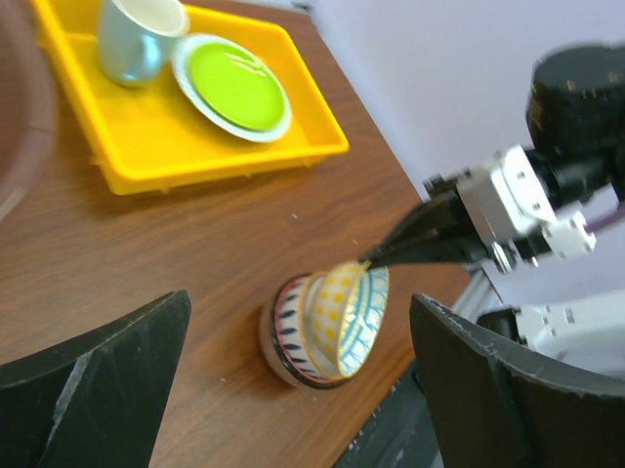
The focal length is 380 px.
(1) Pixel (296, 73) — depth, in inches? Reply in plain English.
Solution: The camera is separated from pixel (296, 73) by 25.1 inches.
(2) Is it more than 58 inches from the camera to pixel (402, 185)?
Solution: No
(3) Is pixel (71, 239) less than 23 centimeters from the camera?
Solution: No
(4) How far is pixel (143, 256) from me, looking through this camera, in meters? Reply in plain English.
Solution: Pixel (143, 256) has a depth from the camera of 0.397 meters.
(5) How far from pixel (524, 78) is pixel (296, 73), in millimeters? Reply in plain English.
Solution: The Euclidean distance from pixel (296, 73) to pixel (524, 78) measures 425 millimeters.
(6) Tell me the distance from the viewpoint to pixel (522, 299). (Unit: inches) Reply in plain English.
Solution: Pixel (522, 299) is at a depth of 33.0 inches.
